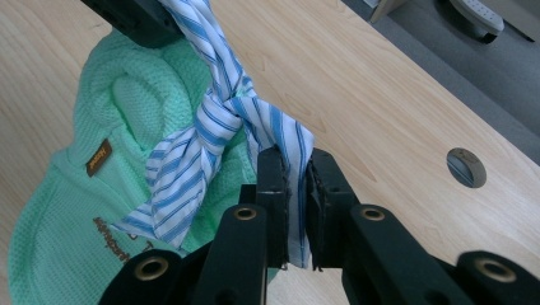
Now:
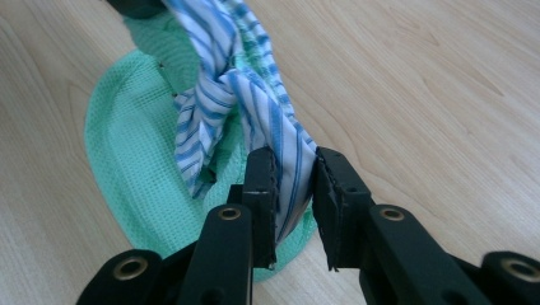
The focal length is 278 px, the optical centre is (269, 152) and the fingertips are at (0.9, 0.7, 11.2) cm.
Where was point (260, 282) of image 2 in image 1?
out of view
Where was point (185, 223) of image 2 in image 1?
out of view
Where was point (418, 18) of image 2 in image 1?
[311, 103]
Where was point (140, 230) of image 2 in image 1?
out of view
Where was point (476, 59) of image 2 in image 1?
[359, 144]
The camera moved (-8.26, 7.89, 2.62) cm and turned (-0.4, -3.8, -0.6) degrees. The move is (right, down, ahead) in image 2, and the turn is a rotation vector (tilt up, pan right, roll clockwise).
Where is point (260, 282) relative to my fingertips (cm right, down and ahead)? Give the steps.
In image 1: out of view, so can't triangulate
Estimated depth: about 15.3 cm
Right of the camera = (x - centre x) * depth / focal length = (260 - 269) * 15.3 / 278 = -0.5 cm
Down from the camera = (y - centre y) * depth / focal length = (282 - 152) * 15.3 / 278 = 7.2 cm
Offset = (right, down, depth) - fingertips = (-0.5, 7.2, 15.3) - (0.9, 0.7, 11.2) = (-1.4, 6.5, 4.1) cm
Between the fingers? no
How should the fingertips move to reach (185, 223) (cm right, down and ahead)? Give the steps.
In image 1: out of view, so can't triangulate
Estimated depth: about 15.8 cm
Right of the camera = (x - centre x) * depth / focal length = (185 - 269) * 15.8 / 278 = -4.8 cm
Down from the camera = (y - centre y) * depth / focal length = (223 - 152) * 15.8 / 278 = 4.0 cm
Offset = (right, down, depth) - fingertips = (-4.8, 4.0, 15.8) - (0.9, 0.7, 11.2) = (-5.7, 3.3, 4.6) cm
Between the fingers? no
